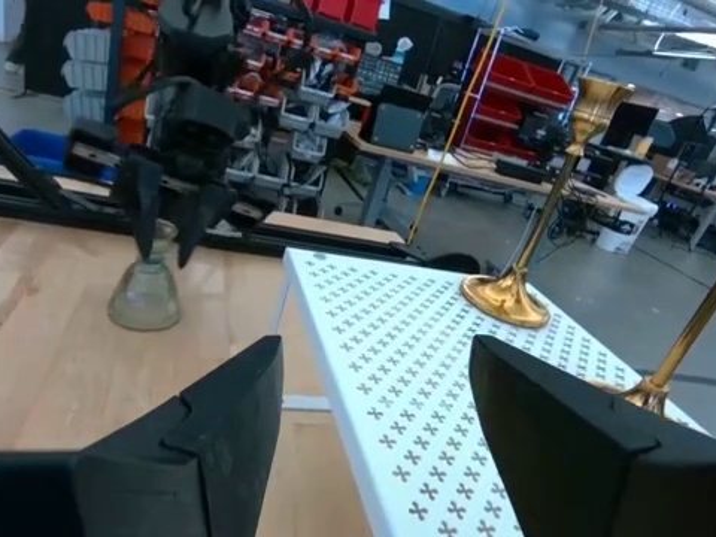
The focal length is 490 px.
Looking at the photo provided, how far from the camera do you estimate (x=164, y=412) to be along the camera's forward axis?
0.220ft

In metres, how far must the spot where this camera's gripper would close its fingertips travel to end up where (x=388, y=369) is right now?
0.143

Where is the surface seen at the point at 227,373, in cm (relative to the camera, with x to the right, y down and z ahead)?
(-2.3, 1.8, 8.2)

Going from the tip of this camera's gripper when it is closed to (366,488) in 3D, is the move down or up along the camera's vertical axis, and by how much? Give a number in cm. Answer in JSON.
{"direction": "down", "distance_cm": 6.5}

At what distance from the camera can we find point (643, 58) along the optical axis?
485.1cm

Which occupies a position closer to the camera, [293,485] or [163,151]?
[293,485]

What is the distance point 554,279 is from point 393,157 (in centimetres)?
201.1

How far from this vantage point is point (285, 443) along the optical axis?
367 mm

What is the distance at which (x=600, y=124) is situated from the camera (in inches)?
12.23

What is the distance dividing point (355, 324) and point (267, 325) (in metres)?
0.247

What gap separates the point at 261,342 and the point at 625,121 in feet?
18.180

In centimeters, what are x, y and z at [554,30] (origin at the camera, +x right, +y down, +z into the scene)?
(189.1, -230.7, 477.5)

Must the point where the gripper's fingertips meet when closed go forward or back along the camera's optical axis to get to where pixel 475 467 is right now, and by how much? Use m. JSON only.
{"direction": "forward", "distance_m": 0.093}

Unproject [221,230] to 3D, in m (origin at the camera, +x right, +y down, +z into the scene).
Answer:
(-0.182, -0.050, 0.631)

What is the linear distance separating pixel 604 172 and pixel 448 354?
5190mm

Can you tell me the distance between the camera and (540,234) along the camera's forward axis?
0.345m

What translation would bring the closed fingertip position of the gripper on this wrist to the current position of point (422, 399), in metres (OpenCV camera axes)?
(0.027, 0.044, 0.124)

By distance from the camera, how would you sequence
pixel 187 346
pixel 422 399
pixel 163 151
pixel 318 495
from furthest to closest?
pixel 187 346, pixel 163 151, pixel 318 495, pixel 422 399

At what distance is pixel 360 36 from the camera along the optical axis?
6.938ft

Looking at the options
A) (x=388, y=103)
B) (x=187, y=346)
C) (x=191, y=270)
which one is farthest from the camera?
(x=388, y=103)

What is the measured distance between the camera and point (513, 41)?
15.613 ft

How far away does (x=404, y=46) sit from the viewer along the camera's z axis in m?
4.011

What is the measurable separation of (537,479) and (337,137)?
2.283 meters

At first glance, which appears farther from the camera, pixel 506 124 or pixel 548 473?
pixel 506 124

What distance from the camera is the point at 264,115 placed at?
2.178 metres

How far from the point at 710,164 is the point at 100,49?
567.9 centimetres

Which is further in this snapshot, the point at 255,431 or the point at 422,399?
the point at 422,399
